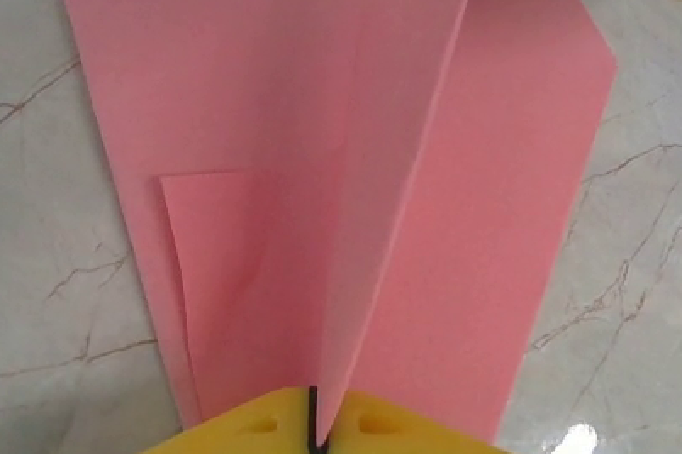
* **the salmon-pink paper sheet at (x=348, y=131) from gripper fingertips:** 2in
